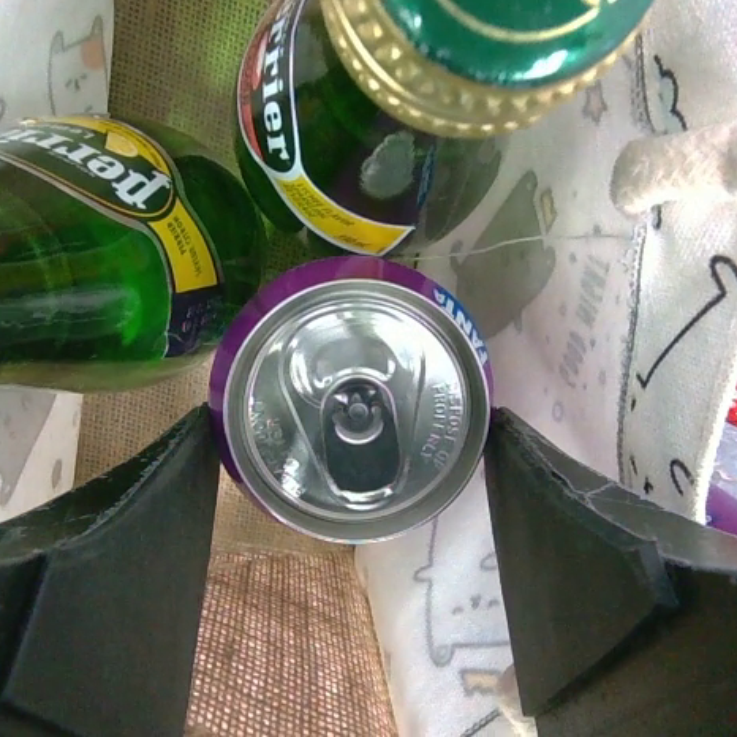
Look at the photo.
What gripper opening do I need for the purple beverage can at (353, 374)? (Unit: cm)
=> 5.7 cm.
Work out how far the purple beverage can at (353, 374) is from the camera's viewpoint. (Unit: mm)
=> 124 mm.
